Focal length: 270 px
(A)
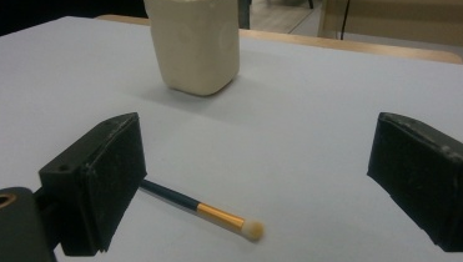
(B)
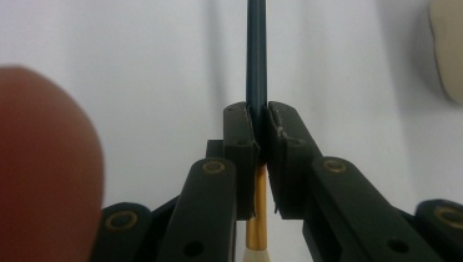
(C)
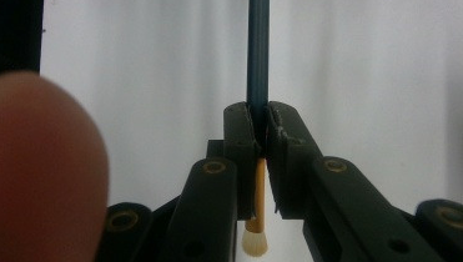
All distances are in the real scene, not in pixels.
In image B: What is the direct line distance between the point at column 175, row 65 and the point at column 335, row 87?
~10 cm.
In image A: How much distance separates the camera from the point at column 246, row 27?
~231 cm.
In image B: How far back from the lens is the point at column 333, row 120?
~17 cm.
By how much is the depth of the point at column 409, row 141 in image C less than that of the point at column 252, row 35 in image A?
38 cm.
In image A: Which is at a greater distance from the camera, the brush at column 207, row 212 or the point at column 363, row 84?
The point at column 363, row 84.
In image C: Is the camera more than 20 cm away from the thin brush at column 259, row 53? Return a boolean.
False
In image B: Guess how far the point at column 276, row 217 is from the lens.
~16 cm.
